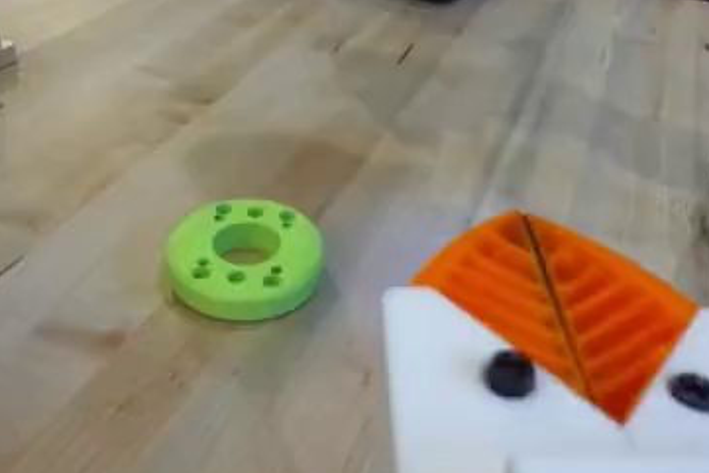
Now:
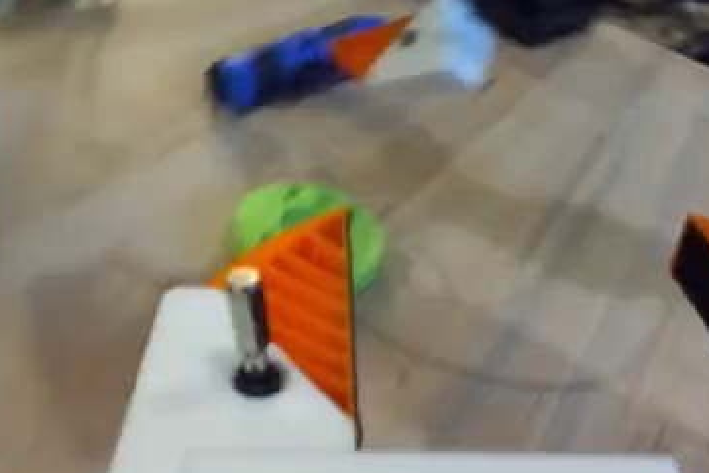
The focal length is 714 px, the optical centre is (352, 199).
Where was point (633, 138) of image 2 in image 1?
[559, 73]
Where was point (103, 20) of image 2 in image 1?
[2, 77]
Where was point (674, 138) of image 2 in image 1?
[600, 64]
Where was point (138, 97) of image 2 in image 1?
[49, 148]
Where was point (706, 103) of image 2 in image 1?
[625, 21]
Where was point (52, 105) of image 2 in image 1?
out of view
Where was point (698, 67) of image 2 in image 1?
out of view
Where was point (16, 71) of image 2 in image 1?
out of view
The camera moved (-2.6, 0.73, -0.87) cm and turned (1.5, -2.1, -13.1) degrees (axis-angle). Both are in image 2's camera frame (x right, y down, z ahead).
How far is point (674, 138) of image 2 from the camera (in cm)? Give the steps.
Same point in image 1: (600, 64)
Lens distortion: small
Corrected for the turn = (600, 64) rotated by (-1.5, 2.1, 13.1) degrees = (651, 145)
Shift in x = 651 − 674 = -23 px
Pixels from centre = 651 − 352 = 299 px
Depth = (focal length × move right − pixels from centre × move ahead) ÷ shift = (714 × (-2.6) − 299 × (-0.87)) ÷ (-23) = (-1856.4 − (-260.13)) ÷ (-23) = -1596.27 ÷ (-23) = 69.4 cm
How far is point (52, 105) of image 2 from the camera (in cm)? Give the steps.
Same point in image 1: out of view, so can't triangulate
Depth by eye ≈ 48.4 cm
